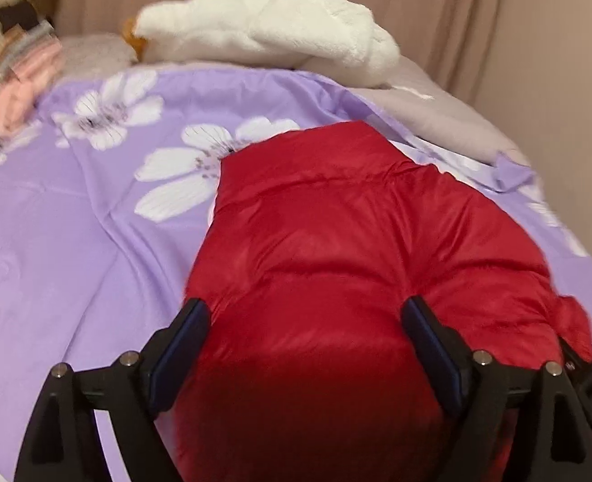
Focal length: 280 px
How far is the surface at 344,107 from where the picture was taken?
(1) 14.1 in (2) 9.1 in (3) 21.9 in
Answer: 1
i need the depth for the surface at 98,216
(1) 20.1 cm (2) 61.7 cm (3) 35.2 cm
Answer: 1
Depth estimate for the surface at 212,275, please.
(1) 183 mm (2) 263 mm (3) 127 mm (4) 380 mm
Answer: 3
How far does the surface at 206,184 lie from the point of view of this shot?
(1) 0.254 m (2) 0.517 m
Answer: 1
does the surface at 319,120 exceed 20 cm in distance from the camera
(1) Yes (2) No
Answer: 1
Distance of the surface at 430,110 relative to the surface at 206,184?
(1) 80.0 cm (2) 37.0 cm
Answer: 2
